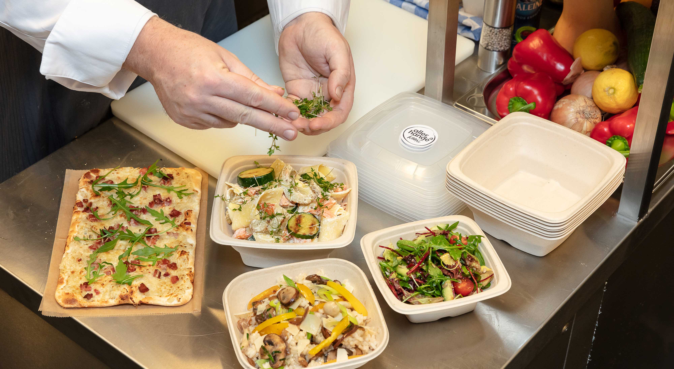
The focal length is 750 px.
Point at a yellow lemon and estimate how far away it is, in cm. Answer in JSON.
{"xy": [596, 49], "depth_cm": 104.5}
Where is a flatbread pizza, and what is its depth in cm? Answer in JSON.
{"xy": [131, 238], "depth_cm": 94.0}
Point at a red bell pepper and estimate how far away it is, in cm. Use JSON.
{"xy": [544, 58], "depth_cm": 108.2}
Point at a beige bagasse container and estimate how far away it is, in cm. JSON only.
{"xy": [533, 181], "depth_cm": 98.2}
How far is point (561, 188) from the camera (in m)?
0.964
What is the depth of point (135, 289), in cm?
88.6
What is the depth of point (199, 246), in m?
0.954
